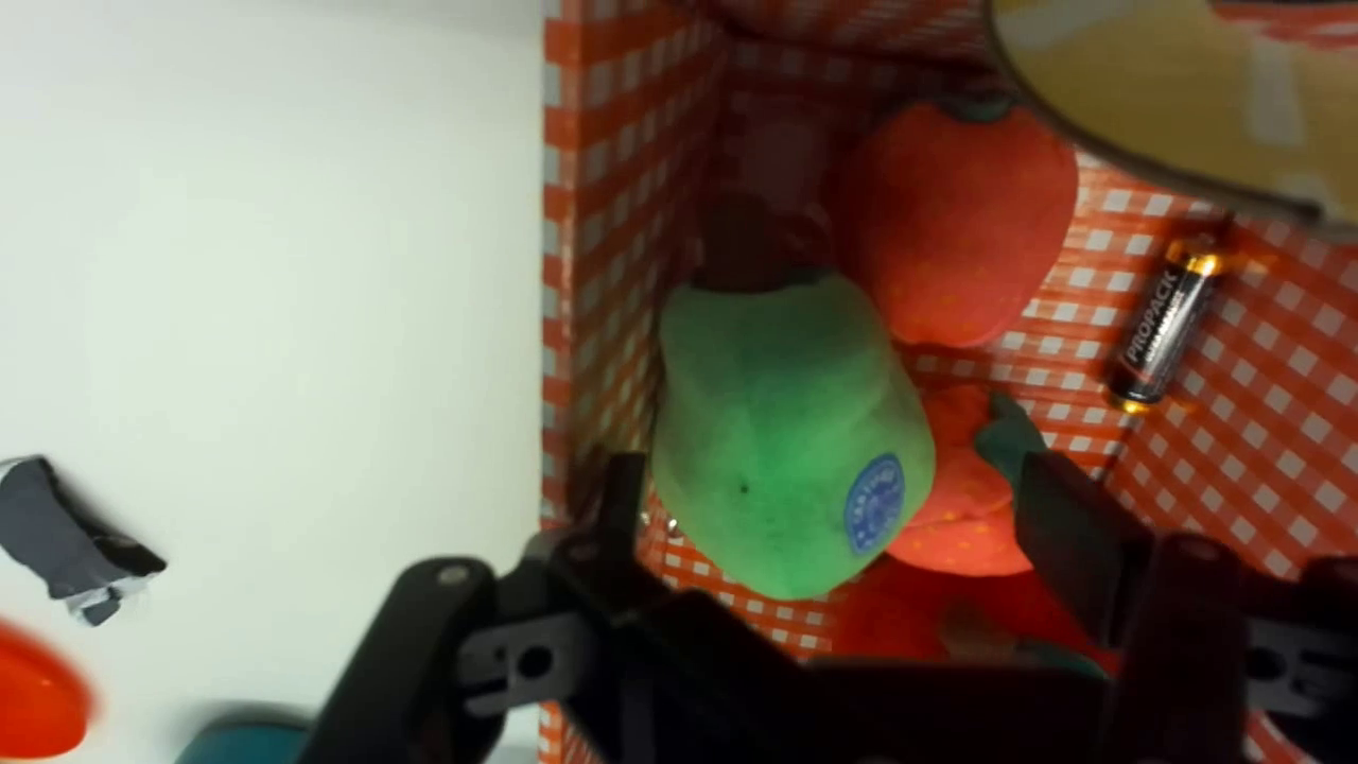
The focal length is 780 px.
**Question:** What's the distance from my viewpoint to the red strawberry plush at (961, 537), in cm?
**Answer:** Maybe 19.1 centimeters.

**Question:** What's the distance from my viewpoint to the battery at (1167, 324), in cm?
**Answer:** Maybe 19.9 centimeters.

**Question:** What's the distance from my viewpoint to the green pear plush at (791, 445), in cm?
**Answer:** Maybe 14.9 centimeters.

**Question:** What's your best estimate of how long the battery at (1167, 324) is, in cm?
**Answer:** Around 4.8 centimeters long.

